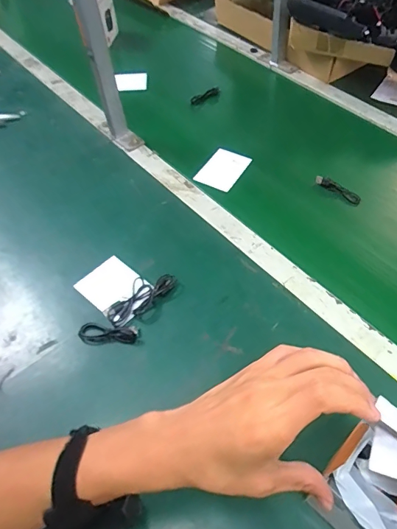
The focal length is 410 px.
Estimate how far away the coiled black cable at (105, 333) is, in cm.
52.2
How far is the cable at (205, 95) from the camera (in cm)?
90.4
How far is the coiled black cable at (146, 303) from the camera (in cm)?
55.8
